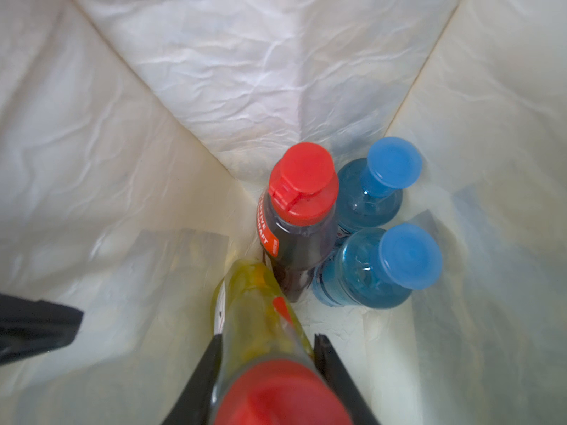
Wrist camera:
From this vantage point, how far off is the dark red-capped bottle at (300, 221)? Answer in meters. Roughly is fine. Reply in plain English.
Answer:
Looks like 0.11 m.
camera distance: point (138, 64) less than point (401, 208)?
Answer:
yep
Estimate the distance between the camera and point (76, 315). Answer in meters. Roughly is fine. Reply in plain English.
Answer:
It's roughly 0.08 m from the lens.
which is nearer, point (49, 191) or point (244, 116)
Reply in plain English.
Answer:
Closer: point (49, 191)
How far is point (76, 315) to the dark red-capped bottle at (300, 221)? Answer in meters. Roughly is fine. Reply in plain English.
Answer:
roughly 0.09 m
How do point (357, 327) and point (103, 167) compare, which is closer to the camera? Reply in plain English.
Answer:
Point (103, 167), by the look of it.
